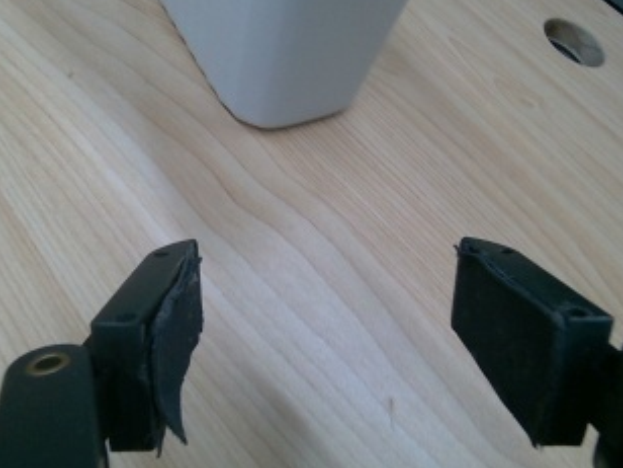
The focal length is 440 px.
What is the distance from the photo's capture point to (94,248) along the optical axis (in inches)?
5.99

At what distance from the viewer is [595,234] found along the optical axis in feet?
0.768

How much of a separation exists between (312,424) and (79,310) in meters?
0.086

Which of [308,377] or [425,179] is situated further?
[425,179]

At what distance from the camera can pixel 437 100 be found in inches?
9.71

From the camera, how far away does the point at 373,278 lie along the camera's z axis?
18.1cm

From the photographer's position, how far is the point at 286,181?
19.0 centimetres

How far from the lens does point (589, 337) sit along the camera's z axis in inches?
2.64

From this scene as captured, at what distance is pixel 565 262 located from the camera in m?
0.218

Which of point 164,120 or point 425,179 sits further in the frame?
point 425,179

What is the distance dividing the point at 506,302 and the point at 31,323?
0.449ft

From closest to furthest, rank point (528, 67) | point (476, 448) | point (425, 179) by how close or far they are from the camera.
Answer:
point (476, 448) → point (425, 179) → point (528, 67)

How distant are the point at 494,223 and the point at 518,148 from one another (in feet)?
0.194

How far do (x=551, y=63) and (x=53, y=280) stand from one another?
319 mm

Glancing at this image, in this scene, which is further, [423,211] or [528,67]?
[528,67]

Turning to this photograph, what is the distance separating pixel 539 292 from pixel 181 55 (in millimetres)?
191

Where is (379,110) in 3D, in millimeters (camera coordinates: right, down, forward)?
(35, -63, 228)

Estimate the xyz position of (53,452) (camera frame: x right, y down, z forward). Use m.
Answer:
(-0.029, 0.024, 0.047)

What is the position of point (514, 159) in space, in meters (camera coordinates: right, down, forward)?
(0.110, -0.041, 0.243)

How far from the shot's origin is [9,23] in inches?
7.33

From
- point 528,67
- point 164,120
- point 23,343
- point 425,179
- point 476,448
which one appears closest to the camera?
point 23,343

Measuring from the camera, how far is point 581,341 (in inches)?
2.65
